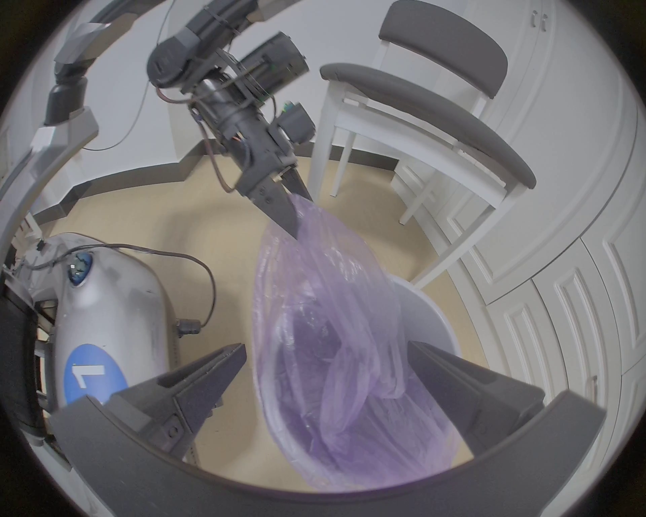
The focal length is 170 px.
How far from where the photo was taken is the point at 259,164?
135 mm

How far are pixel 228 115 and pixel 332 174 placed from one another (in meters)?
0.829

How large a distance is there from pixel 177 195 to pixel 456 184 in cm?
111.1

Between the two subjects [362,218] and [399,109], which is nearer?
[399,109]

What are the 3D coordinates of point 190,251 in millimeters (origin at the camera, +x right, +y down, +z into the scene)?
(-385, -21, 434)

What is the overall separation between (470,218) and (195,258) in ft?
2.923

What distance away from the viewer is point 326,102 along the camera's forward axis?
0.202 m

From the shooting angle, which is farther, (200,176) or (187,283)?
(200,176)

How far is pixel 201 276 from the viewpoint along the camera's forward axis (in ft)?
1.310

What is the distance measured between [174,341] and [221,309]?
222mm

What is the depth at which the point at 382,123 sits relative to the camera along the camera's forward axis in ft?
0.656

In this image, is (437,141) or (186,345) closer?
(437,141)

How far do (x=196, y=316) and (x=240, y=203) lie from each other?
0.428 m

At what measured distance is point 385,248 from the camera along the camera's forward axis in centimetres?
61.3

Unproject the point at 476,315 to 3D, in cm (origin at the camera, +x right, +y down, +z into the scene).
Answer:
(54.3, 19.8, 47.2)

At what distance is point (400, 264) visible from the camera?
579mm

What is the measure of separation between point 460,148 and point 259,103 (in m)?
0.263

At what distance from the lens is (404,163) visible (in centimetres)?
78.4

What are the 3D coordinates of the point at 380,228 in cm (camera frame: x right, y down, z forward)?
(23.3, -12.6, 67.8)

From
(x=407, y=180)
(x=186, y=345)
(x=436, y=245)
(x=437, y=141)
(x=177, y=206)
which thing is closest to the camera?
(x=437, y=141)

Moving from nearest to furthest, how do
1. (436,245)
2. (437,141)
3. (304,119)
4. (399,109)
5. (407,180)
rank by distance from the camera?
(304,119) < (399,109) < (437,141) < (436,245) < (407,180)

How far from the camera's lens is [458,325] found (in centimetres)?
47.2

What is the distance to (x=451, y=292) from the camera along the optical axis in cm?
55.4
